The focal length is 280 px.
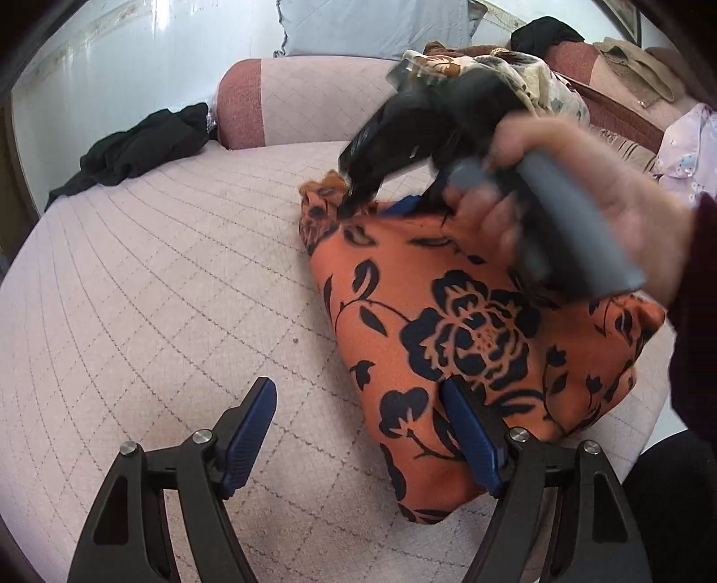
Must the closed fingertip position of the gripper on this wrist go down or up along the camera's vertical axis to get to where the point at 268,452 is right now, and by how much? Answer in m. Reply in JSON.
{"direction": "down", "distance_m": 0.040}

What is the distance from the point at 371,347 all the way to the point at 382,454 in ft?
0.196

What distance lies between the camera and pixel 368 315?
0.434ft

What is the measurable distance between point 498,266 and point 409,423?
0.342ft

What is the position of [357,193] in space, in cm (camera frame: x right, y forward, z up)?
(0.0, 19.9, 8.8)

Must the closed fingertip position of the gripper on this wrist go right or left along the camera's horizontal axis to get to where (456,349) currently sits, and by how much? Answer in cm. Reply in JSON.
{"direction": "right", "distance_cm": 4.5}

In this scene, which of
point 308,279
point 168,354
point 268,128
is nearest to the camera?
point 168,354

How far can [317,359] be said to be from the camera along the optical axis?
0.167m

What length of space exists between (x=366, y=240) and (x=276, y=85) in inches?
20.35

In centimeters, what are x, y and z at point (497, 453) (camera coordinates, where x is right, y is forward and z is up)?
(4.0, 6.4, -4.2)

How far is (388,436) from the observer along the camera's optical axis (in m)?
0.102

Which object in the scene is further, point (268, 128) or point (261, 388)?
point (268, 128)

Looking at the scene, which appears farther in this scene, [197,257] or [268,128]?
[268,128]

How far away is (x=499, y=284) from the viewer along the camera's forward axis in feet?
0.454

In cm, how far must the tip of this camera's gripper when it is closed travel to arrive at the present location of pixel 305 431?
4.1

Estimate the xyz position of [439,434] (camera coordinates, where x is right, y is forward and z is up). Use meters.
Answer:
(0.031, 0.095, -0.048)

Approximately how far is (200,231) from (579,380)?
0.332 metres

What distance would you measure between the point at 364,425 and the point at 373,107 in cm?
61.8

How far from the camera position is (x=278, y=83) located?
16.18 inches

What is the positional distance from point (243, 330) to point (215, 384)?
0.140ft

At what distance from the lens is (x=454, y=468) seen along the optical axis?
8.7 centimetres

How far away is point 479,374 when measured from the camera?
0.112 meters

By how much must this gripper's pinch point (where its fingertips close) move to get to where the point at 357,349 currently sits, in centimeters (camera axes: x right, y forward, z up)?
(0.0, -0.4, 1.6)

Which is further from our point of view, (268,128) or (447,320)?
(268,128)

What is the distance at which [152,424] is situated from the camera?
119 millimetres

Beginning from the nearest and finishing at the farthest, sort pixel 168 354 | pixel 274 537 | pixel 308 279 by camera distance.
1. pixel 274 537
2. pixel 168 354
3. pixel 308 279

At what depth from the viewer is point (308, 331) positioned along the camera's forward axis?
0.180m
